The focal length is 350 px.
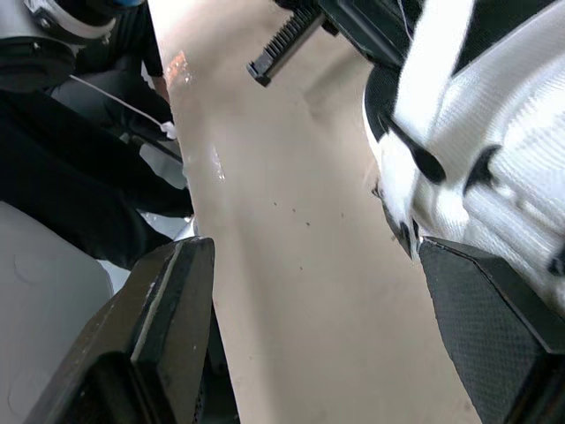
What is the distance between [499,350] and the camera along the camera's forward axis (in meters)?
0.07

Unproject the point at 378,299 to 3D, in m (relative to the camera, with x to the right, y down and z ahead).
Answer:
(0.037, 0.031, 0.130)

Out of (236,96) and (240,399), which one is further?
(236,96)

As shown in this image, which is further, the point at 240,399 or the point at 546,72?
the point at 240,399

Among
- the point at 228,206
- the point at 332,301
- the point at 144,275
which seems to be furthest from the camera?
the point at 228,206

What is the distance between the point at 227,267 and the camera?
17.7cm

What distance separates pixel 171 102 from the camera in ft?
0.84

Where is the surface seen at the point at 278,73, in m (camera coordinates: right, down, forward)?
(-0.001, -0.082, 0.200)

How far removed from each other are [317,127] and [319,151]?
0.046 ft

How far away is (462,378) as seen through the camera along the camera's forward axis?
80 mm

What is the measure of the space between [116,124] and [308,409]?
0.94 meters

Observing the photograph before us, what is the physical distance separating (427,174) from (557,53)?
1.44 inches

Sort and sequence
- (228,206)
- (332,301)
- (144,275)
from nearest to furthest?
(144,275), (332,301), (228,206)

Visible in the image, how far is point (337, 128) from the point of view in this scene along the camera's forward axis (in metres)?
0.17

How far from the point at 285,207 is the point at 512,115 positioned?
4.21 inches

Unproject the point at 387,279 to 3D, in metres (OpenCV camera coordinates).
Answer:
(0.040, 0.024, 0.131)

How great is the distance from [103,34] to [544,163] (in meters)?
0.27

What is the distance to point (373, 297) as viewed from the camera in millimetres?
132

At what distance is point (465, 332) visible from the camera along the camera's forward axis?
7.7 cm

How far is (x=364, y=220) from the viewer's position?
0.473ft

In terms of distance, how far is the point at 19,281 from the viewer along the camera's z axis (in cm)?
19.2

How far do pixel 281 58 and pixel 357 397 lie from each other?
0.16 meters

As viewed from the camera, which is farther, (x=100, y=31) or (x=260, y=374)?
(x=100, y=31)
